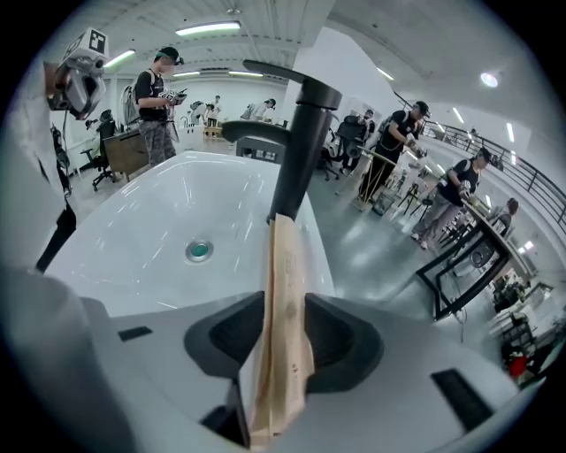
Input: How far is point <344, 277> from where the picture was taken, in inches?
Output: 32.8 inches
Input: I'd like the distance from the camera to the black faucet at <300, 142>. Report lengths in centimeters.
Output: 13.3 centimeters
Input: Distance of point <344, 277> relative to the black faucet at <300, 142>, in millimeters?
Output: 913 millimeters
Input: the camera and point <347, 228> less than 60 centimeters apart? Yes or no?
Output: no
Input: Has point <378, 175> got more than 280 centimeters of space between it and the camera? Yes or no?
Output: no
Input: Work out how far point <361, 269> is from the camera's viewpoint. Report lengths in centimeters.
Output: 90.5 centimeters
